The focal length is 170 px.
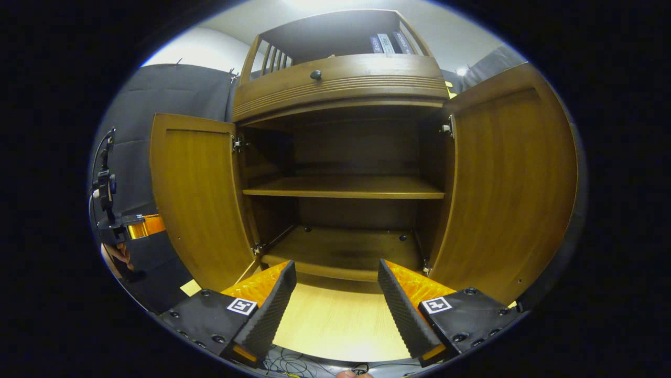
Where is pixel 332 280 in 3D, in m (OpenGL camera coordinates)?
(-0.016, -0.360, -0.539)

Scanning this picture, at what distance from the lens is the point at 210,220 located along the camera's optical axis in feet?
1.129

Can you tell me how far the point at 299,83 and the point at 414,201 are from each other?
63.5 cm

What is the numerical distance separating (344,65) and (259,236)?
63.6 cm

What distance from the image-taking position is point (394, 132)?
0.591 meters

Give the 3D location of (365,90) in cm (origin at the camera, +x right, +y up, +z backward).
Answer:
(6.0, 23.8, -28.2)

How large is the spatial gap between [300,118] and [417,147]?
1.485ft

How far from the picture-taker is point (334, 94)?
0.979 feet

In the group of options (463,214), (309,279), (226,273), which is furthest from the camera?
(309,279)

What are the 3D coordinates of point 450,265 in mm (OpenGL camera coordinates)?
(229, -166, -251)

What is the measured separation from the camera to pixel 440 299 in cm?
6.3

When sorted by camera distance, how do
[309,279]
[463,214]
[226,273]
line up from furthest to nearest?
[309,279] → [226,273] → [463,214]

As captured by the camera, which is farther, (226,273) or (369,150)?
(369,150)

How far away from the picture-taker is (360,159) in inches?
25.75

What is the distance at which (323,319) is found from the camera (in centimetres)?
35.0

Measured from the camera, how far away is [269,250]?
582 mm

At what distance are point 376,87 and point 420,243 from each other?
1.862ft

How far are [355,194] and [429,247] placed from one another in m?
0.279

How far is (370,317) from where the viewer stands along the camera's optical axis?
1.144 ft

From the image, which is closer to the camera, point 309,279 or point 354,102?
point 354,102

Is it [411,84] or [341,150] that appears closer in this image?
[411,84]

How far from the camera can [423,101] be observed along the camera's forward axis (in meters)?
0.266

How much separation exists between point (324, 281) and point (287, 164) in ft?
1.809
